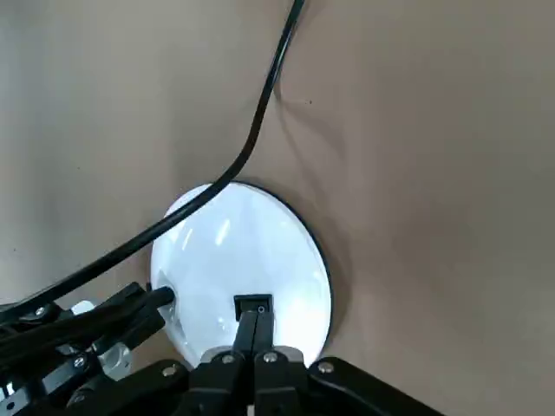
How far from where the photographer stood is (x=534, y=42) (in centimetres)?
14.9

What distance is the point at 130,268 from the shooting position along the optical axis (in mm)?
273

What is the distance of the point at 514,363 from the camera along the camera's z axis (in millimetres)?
167

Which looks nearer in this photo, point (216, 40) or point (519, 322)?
point (519, 322)

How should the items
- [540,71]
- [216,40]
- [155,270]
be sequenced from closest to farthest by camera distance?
1. [540,71]
2. [216,40]
3. [155,270]

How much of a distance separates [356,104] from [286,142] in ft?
0.15

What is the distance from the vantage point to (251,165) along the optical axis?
21.5 cm

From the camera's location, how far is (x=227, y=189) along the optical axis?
0.695ft

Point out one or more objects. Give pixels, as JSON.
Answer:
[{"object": "black rocker switch", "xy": [251, 307]}]

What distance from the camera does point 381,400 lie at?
0.284 ft

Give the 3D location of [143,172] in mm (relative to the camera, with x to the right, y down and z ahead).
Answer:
(-103, -28, 255)

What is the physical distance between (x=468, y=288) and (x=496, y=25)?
0.13 m

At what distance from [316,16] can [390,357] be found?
0.651ft

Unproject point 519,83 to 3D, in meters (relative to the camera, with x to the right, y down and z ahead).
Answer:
(0.111, -0.058, 0.153)

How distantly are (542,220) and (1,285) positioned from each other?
475 mm

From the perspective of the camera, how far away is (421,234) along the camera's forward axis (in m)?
0.18

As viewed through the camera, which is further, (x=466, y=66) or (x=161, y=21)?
(x=161, y=21)

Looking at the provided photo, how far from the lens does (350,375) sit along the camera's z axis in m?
0.10
